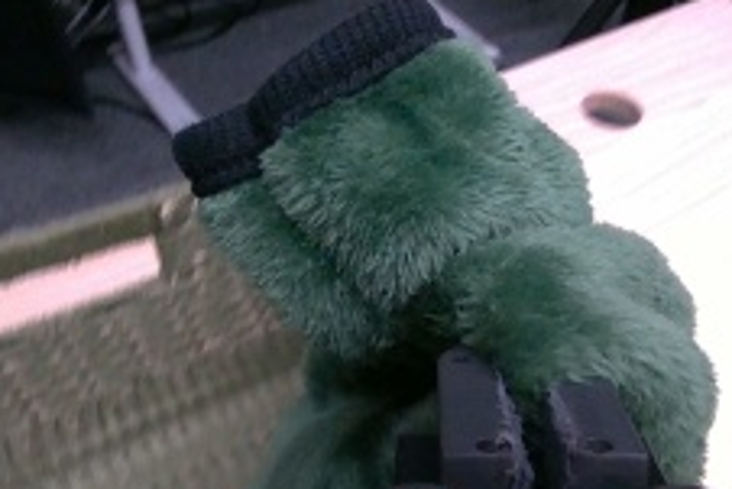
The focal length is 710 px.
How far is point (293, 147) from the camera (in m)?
0.133
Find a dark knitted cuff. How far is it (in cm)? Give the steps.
Location: (396, 30)
Edge pixels: (186, 175), (431, 10)
Apparent span = sqrt((431 - 186)**2 + (175 - 10)**2) = 295 px
Actual span ~ 5.9 cm
Distance = focal length * actual span / apparent span = 710 * 5.9 / 295 = 14.2 cm
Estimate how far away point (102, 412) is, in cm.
36.2
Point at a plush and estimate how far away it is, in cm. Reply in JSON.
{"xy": [390, 189], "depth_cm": 14.1}
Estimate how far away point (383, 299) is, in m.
0.128
